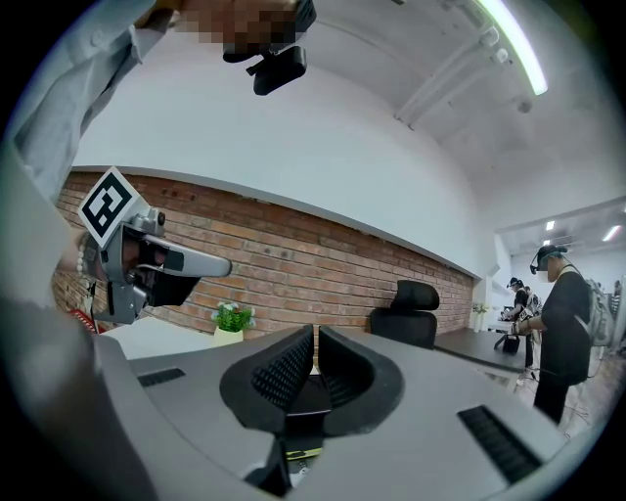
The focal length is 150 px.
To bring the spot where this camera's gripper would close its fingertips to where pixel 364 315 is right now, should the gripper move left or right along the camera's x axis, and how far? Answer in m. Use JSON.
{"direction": "right", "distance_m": 0.302}

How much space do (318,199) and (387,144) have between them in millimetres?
920

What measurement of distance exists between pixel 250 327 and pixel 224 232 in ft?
1.584

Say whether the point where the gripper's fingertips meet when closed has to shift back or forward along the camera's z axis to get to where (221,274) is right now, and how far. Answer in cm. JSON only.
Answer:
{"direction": "forward", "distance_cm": 5.0}

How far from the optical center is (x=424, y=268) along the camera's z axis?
1.099 m

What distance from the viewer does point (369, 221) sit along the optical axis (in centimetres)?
77.2

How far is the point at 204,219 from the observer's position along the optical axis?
0.637 meters

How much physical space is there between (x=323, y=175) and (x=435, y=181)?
1288 millimetres

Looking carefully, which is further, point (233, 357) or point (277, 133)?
point (277, 133)

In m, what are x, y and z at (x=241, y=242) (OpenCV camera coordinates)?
(-0.369, -0.053, 0.683)

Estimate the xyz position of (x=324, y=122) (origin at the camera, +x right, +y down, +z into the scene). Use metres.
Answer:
(0.056, -0.879, 0.811)

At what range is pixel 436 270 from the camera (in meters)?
1.165

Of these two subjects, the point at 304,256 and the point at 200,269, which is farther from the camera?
the point at 304,256

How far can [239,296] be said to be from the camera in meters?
0.646

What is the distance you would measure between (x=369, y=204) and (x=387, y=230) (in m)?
0.188

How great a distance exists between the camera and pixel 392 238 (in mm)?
875

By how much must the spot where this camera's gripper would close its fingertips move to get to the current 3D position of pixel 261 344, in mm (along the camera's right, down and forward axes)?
(-22, -4, -37)

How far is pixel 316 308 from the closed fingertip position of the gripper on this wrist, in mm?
694

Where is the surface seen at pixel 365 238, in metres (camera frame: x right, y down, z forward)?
(0.315, -0.093, 0.918)

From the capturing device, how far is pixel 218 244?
0.646m

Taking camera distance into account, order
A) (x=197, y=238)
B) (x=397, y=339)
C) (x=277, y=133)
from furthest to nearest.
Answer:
(x=397, y=339) → (x=277, y=133) → (x=197, y=238)

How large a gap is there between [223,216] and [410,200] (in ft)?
3.956

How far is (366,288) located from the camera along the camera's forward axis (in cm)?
87.2

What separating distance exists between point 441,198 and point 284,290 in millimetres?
1628

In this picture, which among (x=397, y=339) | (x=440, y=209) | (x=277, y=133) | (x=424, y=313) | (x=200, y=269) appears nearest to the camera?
(x=200, y=269)

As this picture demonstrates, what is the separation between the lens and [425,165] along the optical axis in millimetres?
1161

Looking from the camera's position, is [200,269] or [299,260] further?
[299,260]
